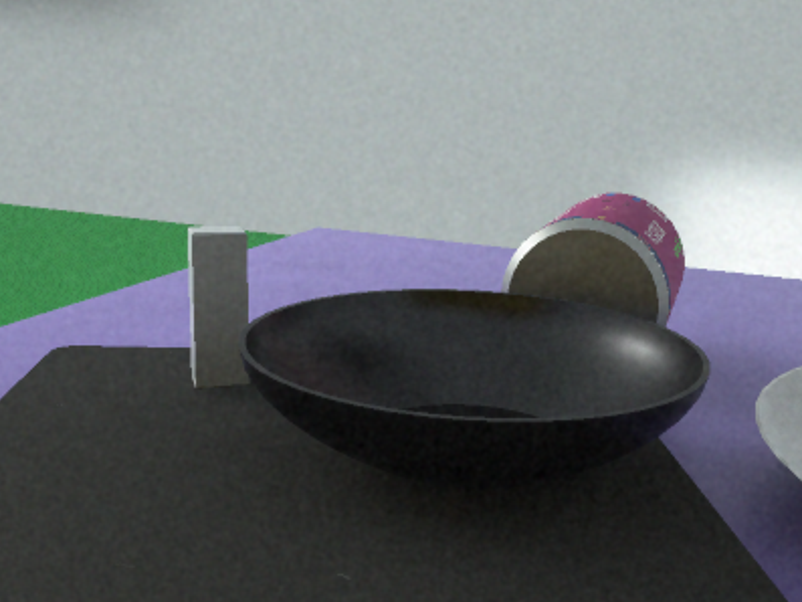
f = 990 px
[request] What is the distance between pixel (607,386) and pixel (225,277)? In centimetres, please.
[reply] 15.9 cm
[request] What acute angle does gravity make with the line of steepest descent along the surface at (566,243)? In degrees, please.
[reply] 0 deg
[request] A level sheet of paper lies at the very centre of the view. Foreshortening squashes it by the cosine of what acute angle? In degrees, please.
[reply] 77 deg
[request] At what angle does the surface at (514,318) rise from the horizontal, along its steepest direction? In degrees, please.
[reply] 59 deg
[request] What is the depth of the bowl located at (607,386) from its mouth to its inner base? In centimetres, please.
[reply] 3.7 cm
